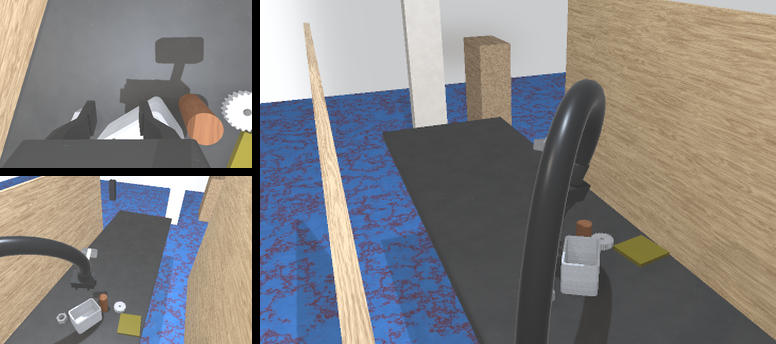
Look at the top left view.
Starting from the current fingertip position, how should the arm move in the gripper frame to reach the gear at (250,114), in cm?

Go 18 centimeters to the right, 5 centimeters down and 6 centimeters forward.

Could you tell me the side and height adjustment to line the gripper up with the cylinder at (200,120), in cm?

Jog 9 centimeters to the right and 2 centimeters down.

